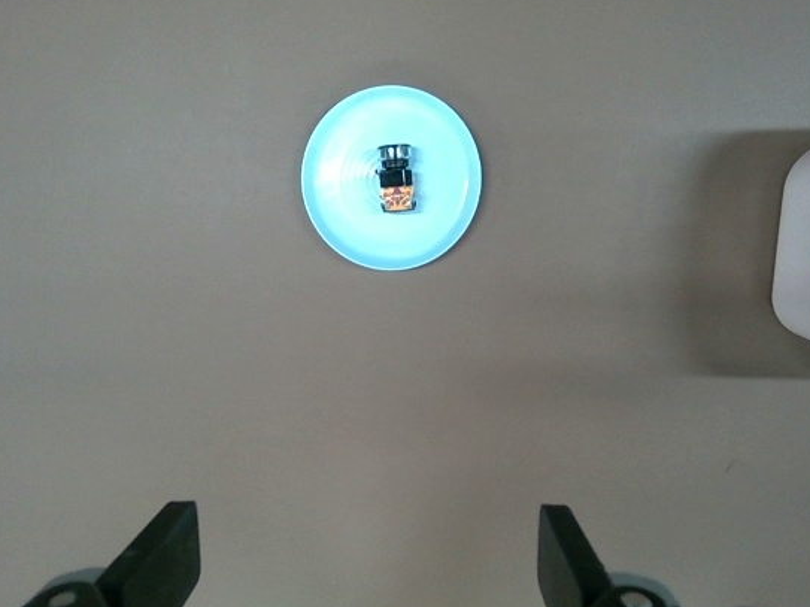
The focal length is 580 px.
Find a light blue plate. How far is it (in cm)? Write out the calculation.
Position in the image: (375, 237)
Endpoints: (391, 85), (391, 269)
Size in pixels = 269 - 85 = 184 px
True size ≈ 18.5 cm
Depth = focal length · true size / size in pixels = 580 · 18.5 / 184 = 58.3 cm
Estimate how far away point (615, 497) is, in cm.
65.5
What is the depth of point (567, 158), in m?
0.597
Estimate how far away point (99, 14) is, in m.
0.599
